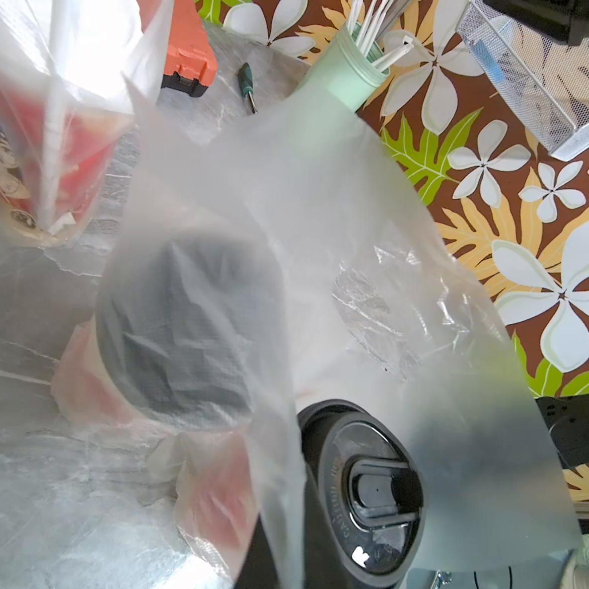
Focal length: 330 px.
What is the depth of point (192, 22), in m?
0.436
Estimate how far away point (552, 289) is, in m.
0.623
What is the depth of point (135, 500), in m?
0.257
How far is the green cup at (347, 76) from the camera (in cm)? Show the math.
True size ≈ 10.2 cm
Edge pixels: (319, 56), (371, 94)
Size in the image = √((371 - 319)² + (94 - 56)²) = 64 px
Distance from the camera = focal length · true size / size in the image = 330 · 10.2 / 64 = 52.6 cm
